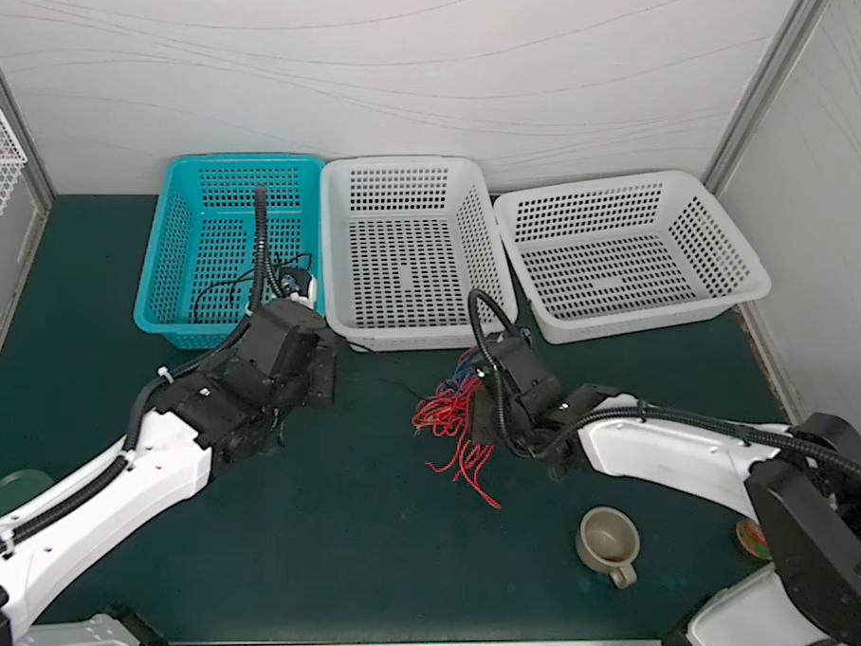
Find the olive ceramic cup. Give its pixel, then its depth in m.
(608, 540), 0.856 m
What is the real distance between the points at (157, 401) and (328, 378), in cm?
21.3
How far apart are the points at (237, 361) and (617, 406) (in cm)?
35.6
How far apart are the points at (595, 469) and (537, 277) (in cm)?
42.7
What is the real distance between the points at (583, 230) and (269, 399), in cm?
65.9
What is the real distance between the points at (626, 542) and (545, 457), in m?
0.257
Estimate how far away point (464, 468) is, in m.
0.885
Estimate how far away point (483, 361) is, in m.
0.732
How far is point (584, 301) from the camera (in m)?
1.018
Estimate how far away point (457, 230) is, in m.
1.182
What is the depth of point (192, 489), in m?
0.552
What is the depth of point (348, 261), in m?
1.139
